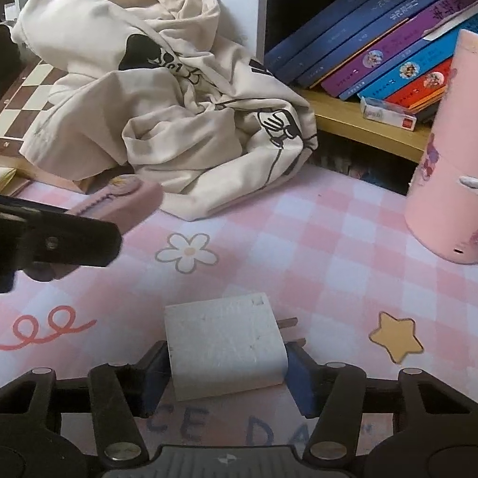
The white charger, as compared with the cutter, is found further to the right in the image.
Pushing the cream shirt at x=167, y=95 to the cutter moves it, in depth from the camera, closer
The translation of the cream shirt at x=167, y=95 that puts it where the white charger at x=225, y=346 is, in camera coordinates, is 4 cm to the right, 16 cm down and 11 cm back.
